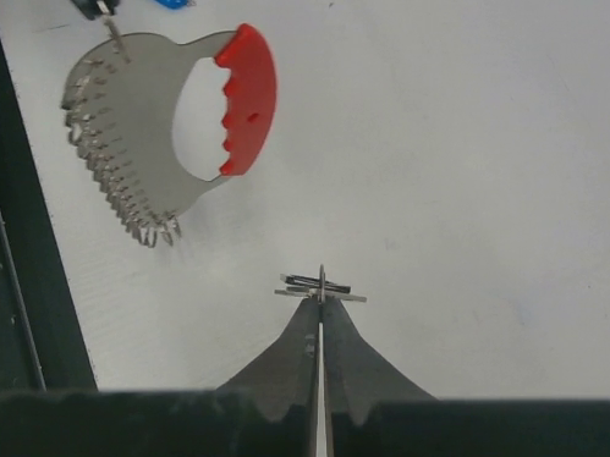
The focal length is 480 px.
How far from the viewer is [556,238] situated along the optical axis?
1.230 ft

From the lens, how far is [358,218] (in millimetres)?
369

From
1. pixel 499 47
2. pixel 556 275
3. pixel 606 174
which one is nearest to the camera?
pixel 556 275

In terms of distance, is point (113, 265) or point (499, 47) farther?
point (499, 47)

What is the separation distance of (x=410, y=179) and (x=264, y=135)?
16.5 centimetres

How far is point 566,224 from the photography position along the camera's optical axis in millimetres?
380

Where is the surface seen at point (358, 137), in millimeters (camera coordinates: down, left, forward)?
(-74, -44, 392)

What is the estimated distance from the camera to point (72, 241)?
347 mm

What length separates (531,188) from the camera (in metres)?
0.388

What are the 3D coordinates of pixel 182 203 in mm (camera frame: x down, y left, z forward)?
(-14, 67, 268)

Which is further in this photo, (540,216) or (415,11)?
(415,11)

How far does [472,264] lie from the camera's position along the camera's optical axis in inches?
14.28

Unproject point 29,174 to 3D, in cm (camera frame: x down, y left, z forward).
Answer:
(-4.0, 20.4, 36.3)

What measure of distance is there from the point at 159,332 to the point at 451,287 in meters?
0.215

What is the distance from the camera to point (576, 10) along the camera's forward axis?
45.5 centimetres

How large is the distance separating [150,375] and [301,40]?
0.296 meters

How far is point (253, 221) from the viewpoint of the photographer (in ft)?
1.185

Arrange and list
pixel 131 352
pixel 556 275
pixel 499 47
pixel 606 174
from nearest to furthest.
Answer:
pixel 131 352 < pixel 556 275 < pixel 606 174 < pixel 499 47

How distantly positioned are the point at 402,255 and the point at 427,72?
17.0 centimetres

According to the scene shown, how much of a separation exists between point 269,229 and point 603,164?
0.292 metres

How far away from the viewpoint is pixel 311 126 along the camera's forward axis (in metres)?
0.392

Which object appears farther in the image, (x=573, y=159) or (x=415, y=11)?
(x=415, y=11)

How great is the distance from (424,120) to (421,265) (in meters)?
0.127
